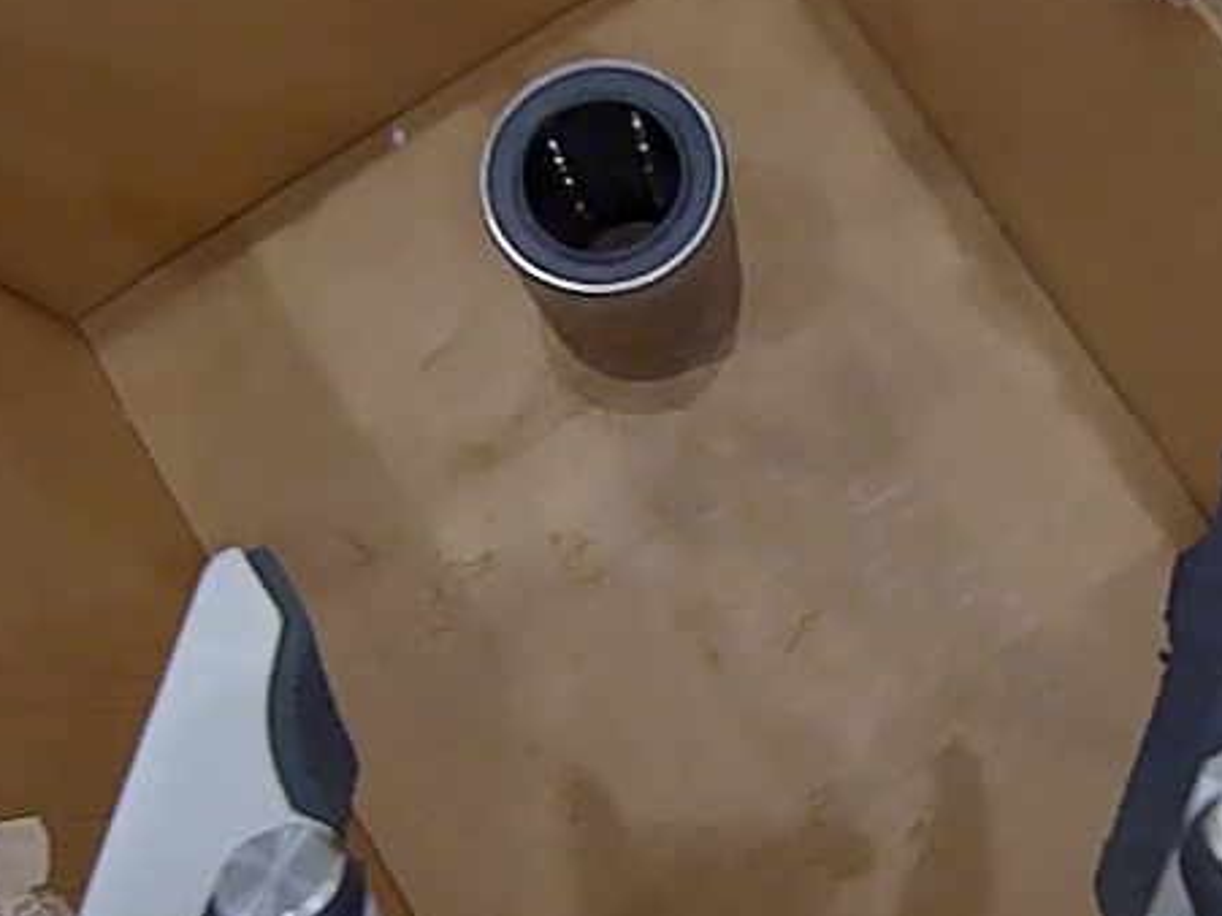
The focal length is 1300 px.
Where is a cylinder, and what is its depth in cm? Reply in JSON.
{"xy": [600, 174], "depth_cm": 29.3}
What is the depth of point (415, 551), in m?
0.324
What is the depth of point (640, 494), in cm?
32.5
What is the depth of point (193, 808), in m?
0.093
